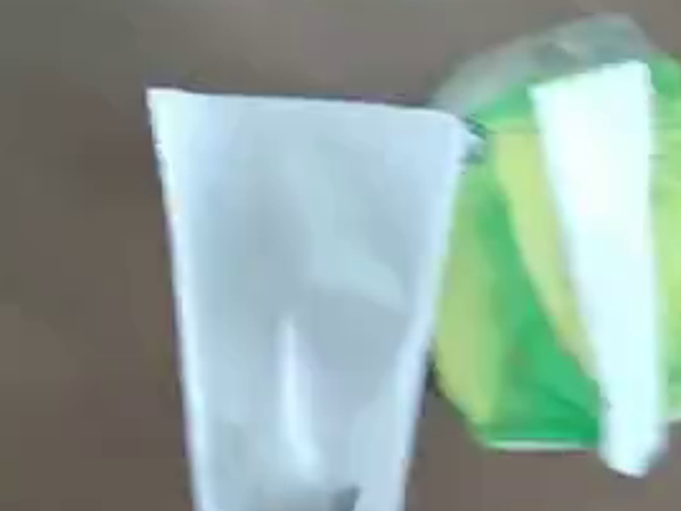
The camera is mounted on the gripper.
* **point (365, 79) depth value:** 358 millimeters.
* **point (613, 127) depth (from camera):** 303 millimeters.
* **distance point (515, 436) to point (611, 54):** 137 millimeters.
